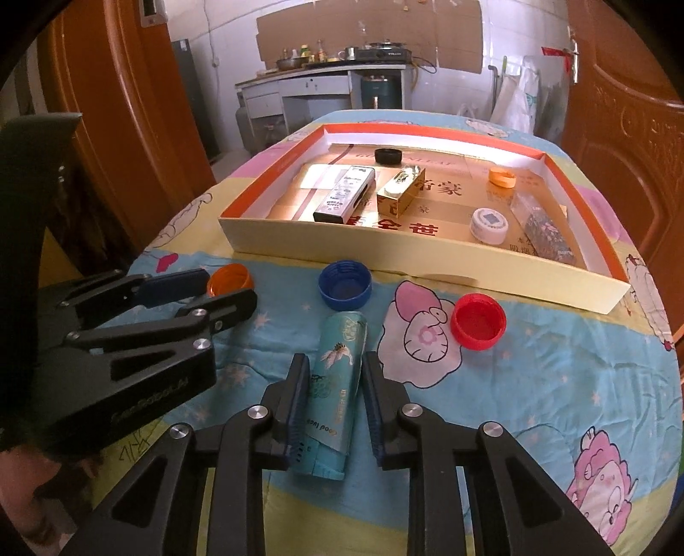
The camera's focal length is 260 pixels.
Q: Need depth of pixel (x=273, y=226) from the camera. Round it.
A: Somewhere near 16 cm.
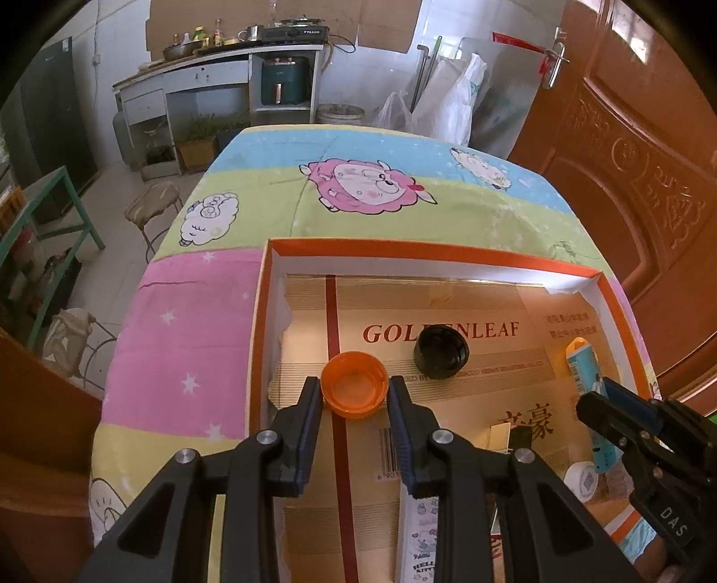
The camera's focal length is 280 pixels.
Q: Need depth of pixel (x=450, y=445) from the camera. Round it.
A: Somewhere near 7 cm.
